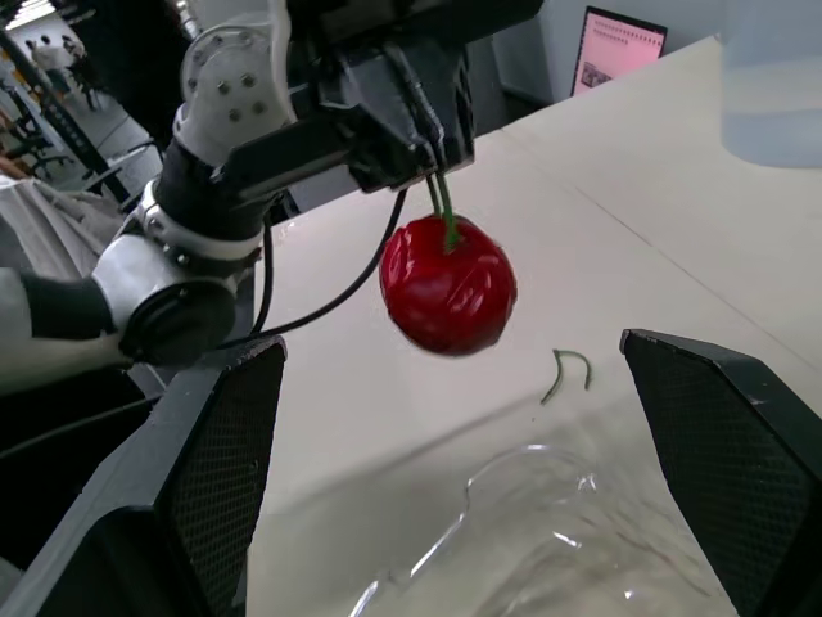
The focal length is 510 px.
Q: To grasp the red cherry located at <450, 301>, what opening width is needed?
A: 2.7cm
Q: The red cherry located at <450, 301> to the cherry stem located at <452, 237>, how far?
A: 1.3cm
